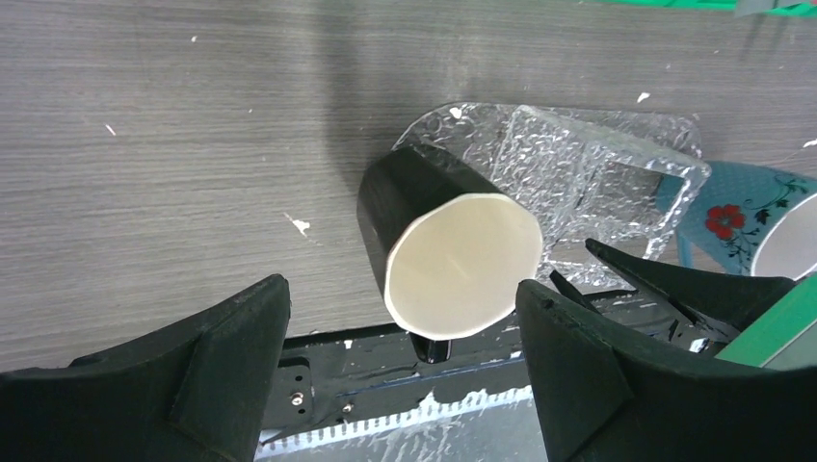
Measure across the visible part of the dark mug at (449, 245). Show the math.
True size: about 11.6 cm
Endpoints: (389, 153), (498, 320)
Apparent size = sqrt((498 - 389)^2 + (320 - 153)^2) = 199 px
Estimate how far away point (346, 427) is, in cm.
40.1
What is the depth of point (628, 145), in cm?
31.1
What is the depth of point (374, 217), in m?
0.218
